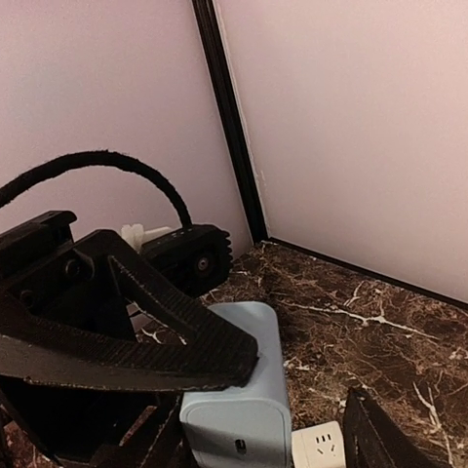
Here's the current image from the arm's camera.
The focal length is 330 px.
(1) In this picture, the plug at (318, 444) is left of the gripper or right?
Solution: right
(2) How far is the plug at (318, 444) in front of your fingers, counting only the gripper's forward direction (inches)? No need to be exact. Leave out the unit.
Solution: 5
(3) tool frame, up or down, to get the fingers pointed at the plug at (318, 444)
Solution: down
